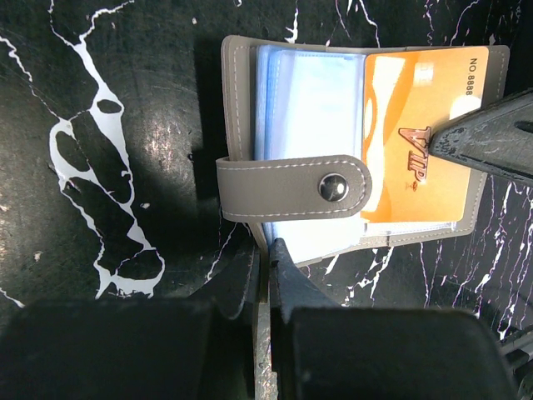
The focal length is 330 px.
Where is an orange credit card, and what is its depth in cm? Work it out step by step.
Pixel: (417, 91)
Opposite edges: (422, 221), (427, 50)
Apparent size = sqrt((427 - 422)^2 + (221 - 50)^2) = 171 px
Real size: about 8.4 cm
Depth = focal length * real size / apparent size = 330 * 8.4 / 171 = 16.2 cm
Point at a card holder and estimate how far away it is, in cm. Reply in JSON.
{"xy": [260, 191], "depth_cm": 11.0}
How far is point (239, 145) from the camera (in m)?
0.118
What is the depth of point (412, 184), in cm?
16.7
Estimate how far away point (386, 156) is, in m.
0.163
